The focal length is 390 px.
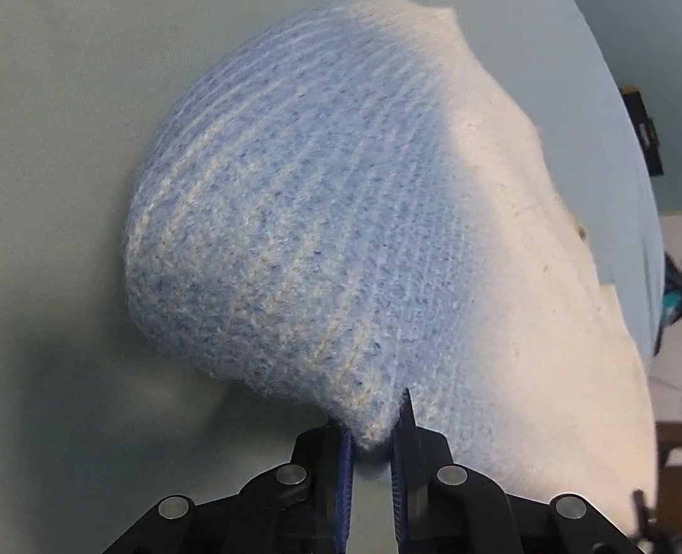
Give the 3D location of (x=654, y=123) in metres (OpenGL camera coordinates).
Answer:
(1.305, 0.673, -1.134)

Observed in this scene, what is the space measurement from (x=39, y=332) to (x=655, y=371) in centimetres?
170.3

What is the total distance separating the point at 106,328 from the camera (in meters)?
0.103

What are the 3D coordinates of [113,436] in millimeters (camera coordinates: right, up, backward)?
(-74, -50, -100)

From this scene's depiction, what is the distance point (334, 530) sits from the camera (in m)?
0.062

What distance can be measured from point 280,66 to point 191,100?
1.34 inches

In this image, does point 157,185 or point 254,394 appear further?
point 254,394

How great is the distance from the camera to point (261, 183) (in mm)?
109

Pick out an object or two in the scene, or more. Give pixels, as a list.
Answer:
- knit garment [315, 213]

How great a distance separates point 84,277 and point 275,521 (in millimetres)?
90

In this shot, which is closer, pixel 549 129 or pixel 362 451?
pixel 362 451

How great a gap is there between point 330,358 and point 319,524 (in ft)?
0.159

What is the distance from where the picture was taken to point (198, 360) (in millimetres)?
108

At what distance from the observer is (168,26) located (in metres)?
0.113

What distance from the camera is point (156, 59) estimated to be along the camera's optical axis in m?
0.112

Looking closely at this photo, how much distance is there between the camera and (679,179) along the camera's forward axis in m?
1.221

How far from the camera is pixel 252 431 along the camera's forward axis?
127mm

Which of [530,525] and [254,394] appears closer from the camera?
[530,525]
